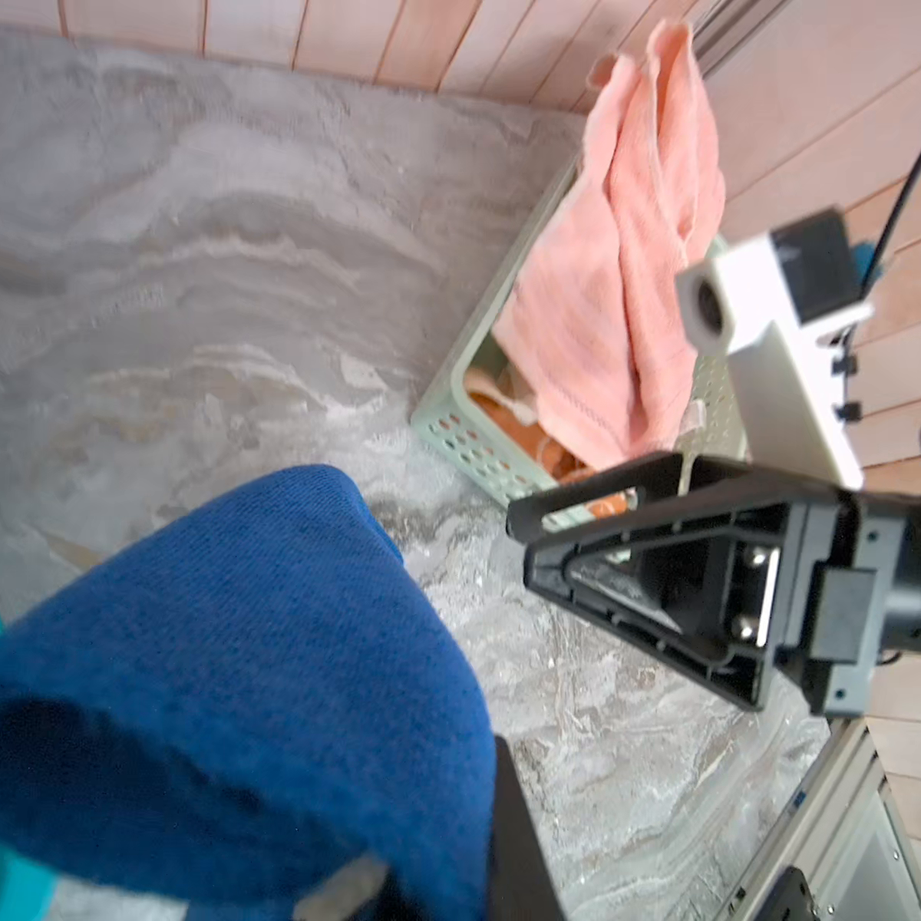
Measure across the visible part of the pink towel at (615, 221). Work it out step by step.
Real span ≈ 29.5 cm
Endpoints: (575, 454), (642, 70)
Span in pixels = √((642 - 575)² + (454 - 70)²) = 390 px
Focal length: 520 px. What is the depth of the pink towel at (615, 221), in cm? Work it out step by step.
Distance from the camera = focal length · real span / span in pixels = 520 · 29.5 / 390 = 39.3 cm
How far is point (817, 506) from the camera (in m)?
0.147
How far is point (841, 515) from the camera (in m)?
0.151
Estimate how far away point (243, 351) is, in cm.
31.8
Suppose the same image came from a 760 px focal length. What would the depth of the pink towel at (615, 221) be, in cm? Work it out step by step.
Distance from the camera = focal length · real span / span in pixels = 760 · 29.5 / 390 = 57.5 cm
